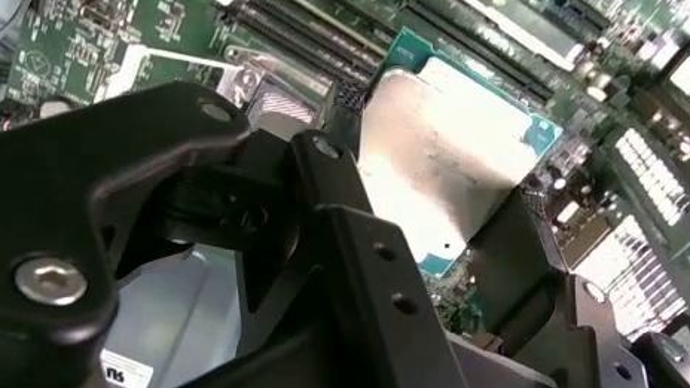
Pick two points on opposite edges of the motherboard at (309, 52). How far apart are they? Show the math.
Actual span: about 33.5 cm
Endpoints: (17, 52), (675, 52)
Span in pixels = 675 - 17 = 658 px
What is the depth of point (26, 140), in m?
0.078
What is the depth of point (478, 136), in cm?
14.7
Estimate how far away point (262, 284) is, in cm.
11.4
